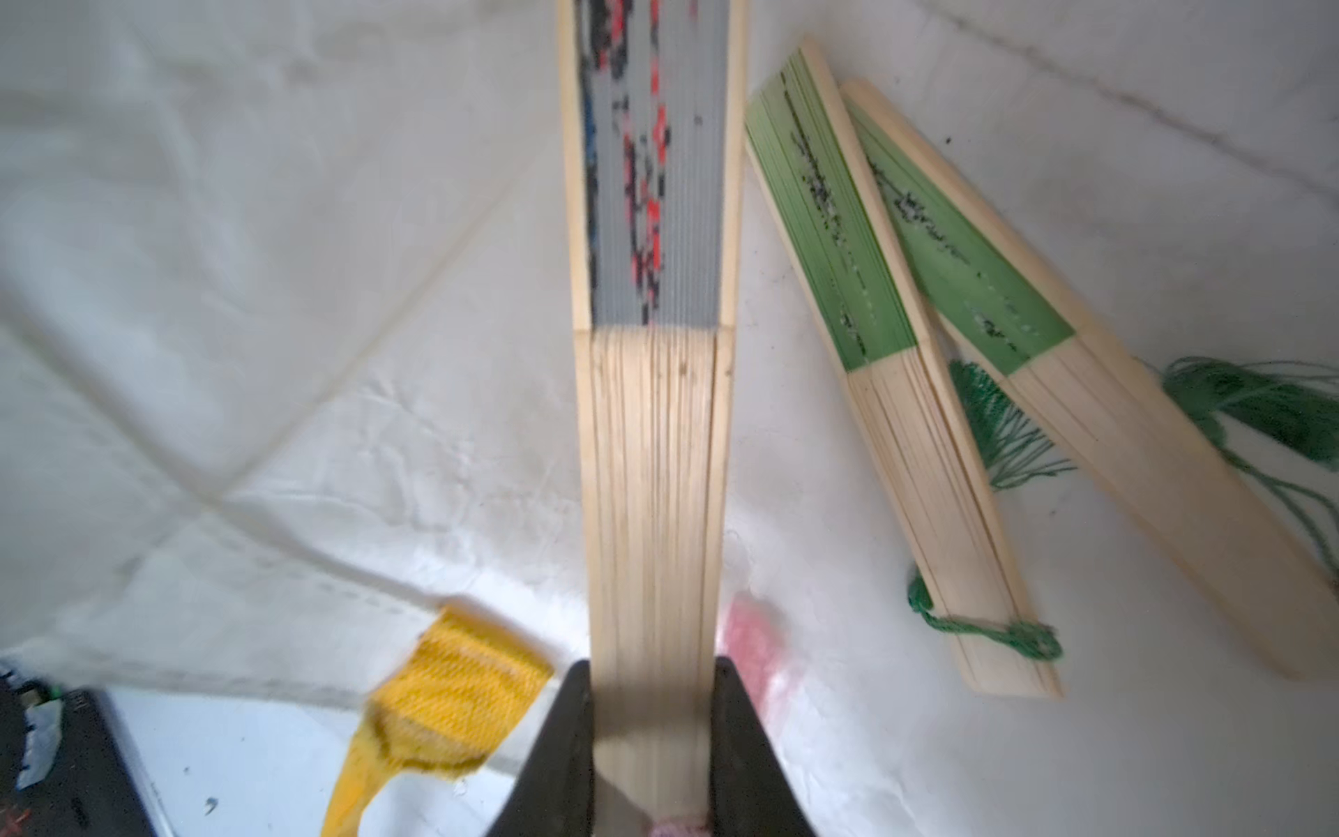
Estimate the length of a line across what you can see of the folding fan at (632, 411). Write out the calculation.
Real size ≈ 2.2 cm
Opposite edges: (578, 411), (729, 411)
Apparent size = 729 - 578 = 151 px
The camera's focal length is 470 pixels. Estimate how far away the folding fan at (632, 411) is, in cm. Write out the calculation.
Depth = focal length * real size / apparent size = 470 * 2.2 / 151 = 6.8 cm
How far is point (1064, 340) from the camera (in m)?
0.14
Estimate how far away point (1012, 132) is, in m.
0.16
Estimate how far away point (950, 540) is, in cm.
14.8
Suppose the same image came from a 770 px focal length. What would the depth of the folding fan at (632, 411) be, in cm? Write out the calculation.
Depth = focal length * real size / apparent size = 770 * 2.2 / 151 = 11.2 cm
